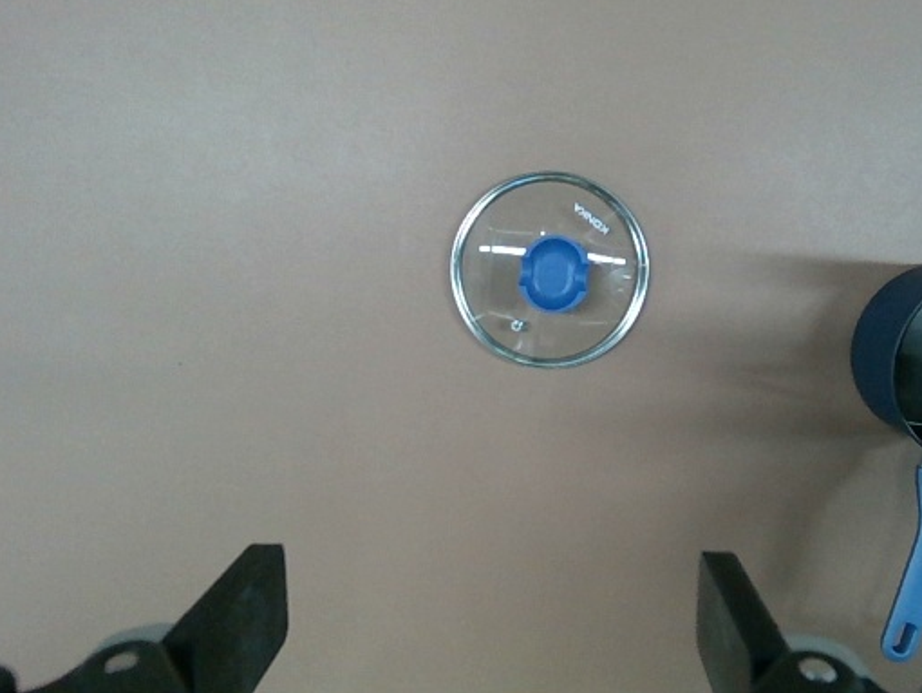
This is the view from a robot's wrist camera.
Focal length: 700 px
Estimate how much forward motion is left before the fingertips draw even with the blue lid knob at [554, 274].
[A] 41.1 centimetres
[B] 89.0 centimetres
[A] 41.1 centimetres
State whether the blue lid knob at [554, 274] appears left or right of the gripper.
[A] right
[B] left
[A] right
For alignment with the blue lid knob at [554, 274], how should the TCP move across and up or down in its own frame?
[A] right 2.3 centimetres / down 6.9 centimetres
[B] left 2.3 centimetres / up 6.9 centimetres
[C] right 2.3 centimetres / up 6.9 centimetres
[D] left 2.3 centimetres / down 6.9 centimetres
[C] right 2.3 centimetres / up 6.9 centimetres
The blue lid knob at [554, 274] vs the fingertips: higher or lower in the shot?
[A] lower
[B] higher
[B] higher
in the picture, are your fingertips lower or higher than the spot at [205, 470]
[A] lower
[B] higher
[A] lower
